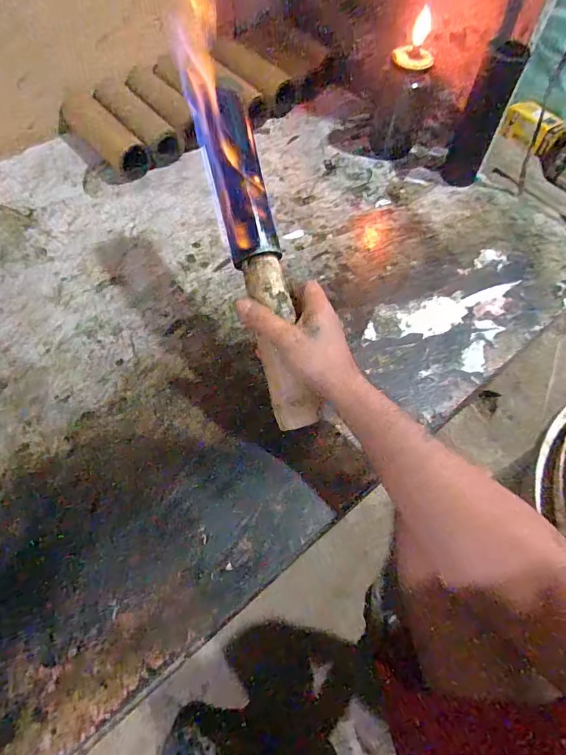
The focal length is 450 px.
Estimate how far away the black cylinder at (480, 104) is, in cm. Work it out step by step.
Endpoints: (514, 40), (450, 185)
Real size ≈ 22.8 cm
Apparent size = √((514 − 450)² + (185 − 40)²) = 158 px
Depth = focal length × real size ÷ apparent size = 450 × 22.8 ÷ 158 = 64.9 cm
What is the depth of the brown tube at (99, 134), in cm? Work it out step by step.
Endpoints: (65, 100), (141, 171)
Real size ≈ 16.2 cm
Apparent size = √((141 − 65)² + (171 − 100)²) = 104 px
Depth = focal length × real size ÷ apparent size = 450 × 16.2 ÷ 104 = 70.1 cm
